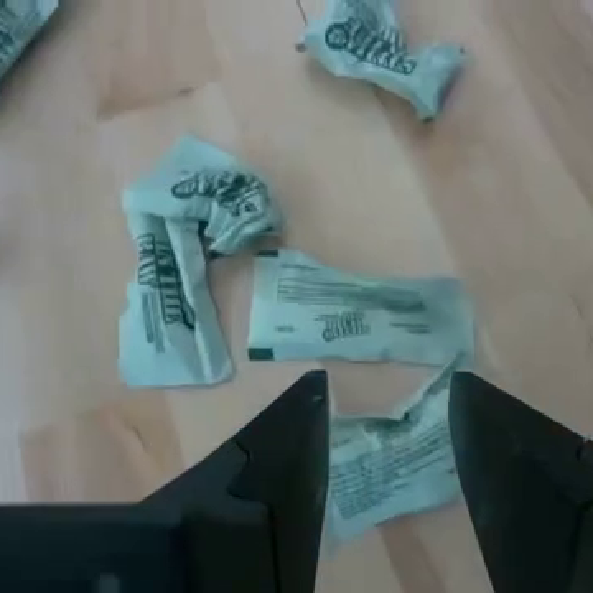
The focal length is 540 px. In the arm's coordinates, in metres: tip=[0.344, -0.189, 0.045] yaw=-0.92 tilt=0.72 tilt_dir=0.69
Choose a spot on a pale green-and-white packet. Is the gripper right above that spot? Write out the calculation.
Pale green-and-white packet: at (354, 40)
Where the gripper would land: (386, 420)
Gap right in the image ≈ -0.006 m
Gap up in the image ≈ 0.115 m
Image right, in the arm's axes = (cos(yaw), sin(yaw)) = (cos(-0.92), sin(-0.92)) = (0.606, -0.796)
Image up, in the arm's axes = (-sin(yaw), cos(yaw)) = (0.796, 0.606)
Move = gap right · image right + gap up · image up = -0.006 · (0.606, -0.796) + 0.115 · (0.796, 0.606) = (0.088, 0.074) m
Goal = tip + move = (0.344, -0.189) + (0.088, 0.074) = (0.432, -0.115) m
Distance to move = √(0.088² + 0.074²) = 0.115 m
Lined up (within 0.02 m)? 0.115 ≥ 0.02, so no
